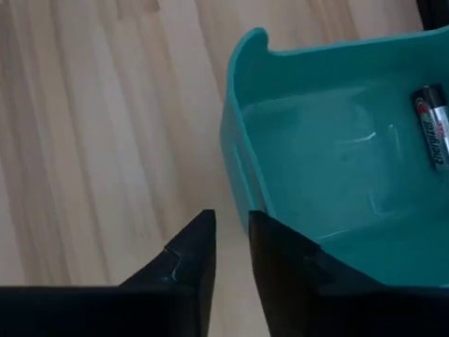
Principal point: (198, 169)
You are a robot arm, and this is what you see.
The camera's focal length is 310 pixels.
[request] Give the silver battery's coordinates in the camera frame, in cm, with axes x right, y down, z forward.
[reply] (12.8, -3.8, 16.8)
